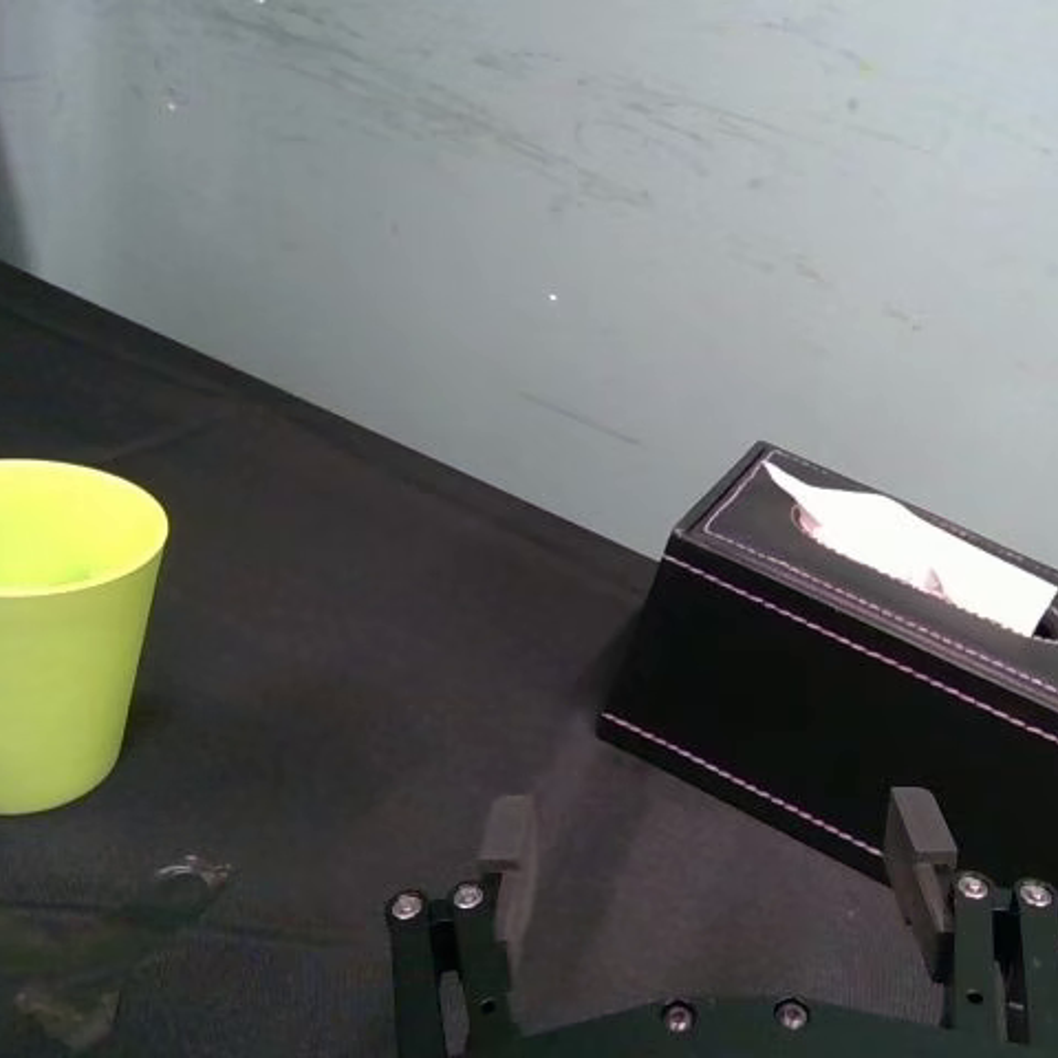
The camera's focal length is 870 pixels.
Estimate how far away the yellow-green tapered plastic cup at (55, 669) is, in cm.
24.2
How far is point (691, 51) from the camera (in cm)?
61.4
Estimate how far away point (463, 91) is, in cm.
67.9
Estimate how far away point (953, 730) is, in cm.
28.4
